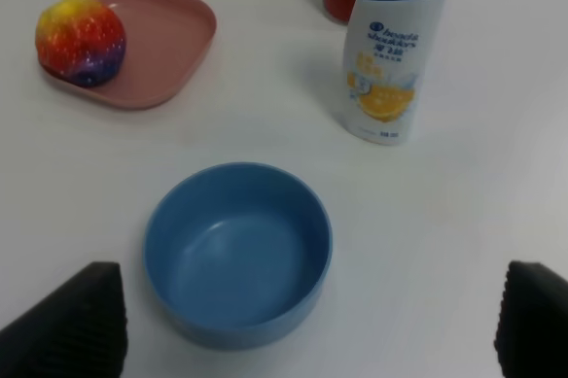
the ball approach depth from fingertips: 35.9 centimeters
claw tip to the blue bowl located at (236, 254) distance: 28.7 centimeters
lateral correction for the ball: Left: 15.9 centimeters
